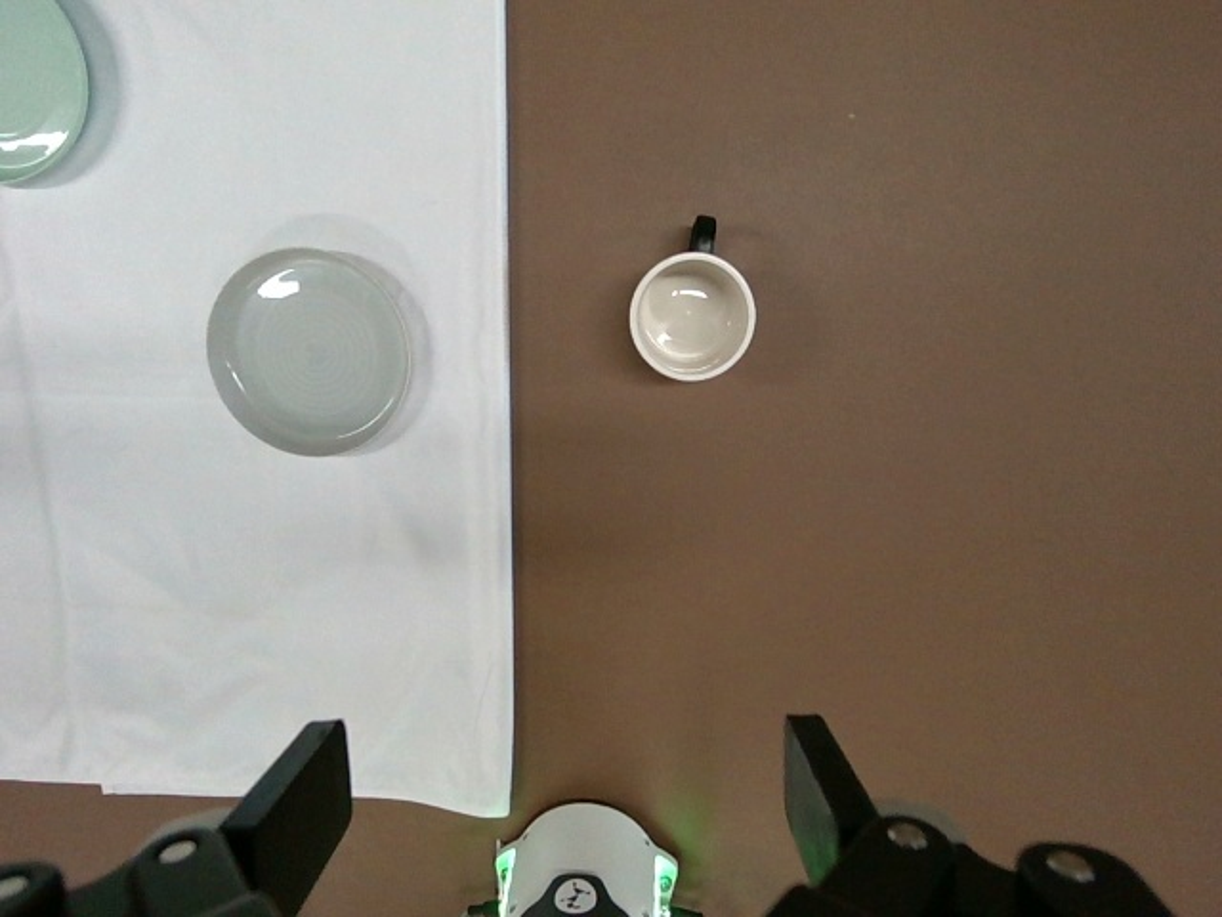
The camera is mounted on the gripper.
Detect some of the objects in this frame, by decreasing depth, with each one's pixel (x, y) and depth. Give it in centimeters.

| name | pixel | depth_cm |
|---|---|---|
| white cloth | [182, 593] | 72.4 |
| gray plate | [308, 350] | 66.2 |
| white mug | [692, 316] | 63.8 |

